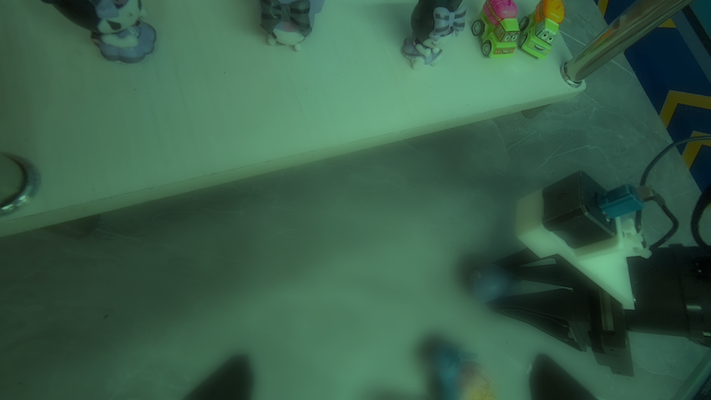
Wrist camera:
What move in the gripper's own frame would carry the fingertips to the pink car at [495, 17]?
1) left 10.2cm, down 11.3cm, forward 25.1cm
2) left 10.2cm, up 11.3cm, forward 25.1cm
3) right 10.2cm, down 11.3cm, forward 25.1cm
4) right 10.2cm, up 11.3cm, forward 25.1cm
4

